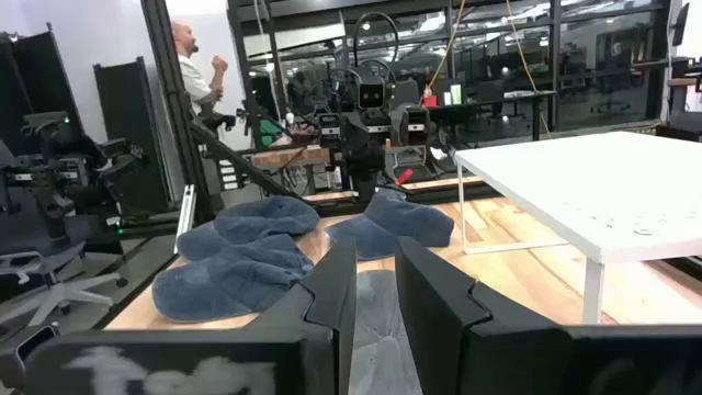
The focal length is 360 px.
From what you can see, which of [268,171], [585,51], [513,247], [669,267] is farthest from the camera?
[585,51]

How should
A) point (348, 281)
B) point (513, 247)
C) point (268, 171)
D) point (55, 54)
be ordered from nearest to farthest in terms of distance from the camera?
point (348, 281) < point (513, 247) < point (268, 171) < point (55, 54)

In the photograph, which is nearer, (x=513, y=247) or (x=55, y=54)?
(x=513, y=247)

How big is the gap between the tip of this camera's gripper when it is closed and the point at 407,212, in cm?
45.7

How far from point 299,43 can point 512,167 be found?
205.40 inches

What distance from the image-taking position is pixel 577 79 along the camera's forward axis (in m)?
4.676

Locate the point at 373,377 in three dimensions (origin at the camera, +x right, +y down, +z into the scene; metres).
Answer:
(0.019, 0.146, 0.281)

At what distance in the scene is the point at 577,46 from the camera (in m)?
4.591

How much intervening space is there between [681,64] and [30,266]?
17.892ft

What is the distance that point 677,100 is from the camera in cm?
328.6

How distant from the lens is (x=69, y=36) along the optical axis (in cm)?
341.8

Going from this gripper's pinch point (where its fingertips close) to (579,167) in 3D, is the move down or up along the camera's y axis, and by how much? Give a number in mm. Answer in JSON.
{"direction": "up", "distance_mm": 45}

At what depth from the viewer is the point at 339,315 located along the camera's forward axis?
0.063 m

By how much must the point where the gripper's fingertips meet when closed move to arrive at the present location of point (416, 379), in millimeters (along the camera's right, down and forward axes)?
(44, 131, 177)

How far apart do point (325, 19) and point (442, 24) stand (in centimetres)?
163.5

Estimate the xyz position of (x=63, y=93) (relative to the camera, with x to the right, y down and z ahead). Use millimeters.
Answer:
(-2122, -743, 2615)

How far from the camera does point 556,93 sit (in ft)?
15.181

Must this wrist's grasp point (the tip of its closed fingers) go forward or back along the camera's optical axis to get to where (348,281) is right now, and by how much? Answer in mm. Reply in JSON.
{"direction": "back", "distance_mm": 32}

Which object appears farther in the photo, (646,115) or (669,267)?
(646,115)

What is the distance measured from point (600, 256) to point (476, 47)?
5231 mm

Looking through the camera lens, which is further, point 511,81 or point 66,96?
point 511,81

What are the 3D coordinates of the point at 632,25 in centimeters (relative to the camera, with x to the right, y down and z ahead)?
(352.2, -209.0, 438.2)

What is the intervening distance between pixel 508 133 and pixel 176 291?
5216 millimetres

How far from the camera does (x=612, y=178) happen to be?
311mm

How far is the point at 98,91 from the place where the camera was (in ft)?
11.708

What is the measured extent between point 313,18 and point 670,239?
18.063 feet

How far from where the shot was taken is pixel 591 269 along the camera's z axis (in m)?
0.211
